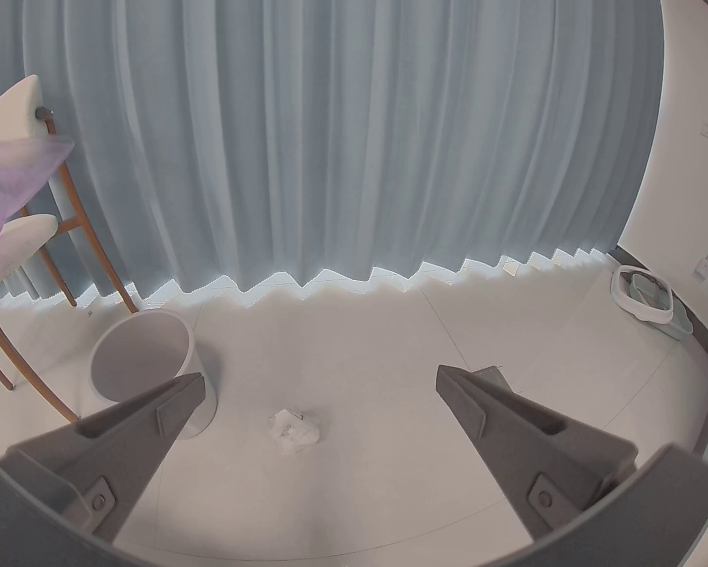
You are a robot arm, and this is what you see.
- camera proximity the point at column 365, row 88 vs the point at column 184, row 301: point at column 365, row 88
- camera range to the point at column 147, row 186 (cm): 49.1
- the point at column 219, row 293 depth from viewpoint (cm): 79.9
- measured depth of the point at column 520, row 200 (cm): 76.4
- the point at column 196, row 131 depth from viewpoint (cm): 50.1
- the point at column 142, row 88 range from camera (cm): 34.9
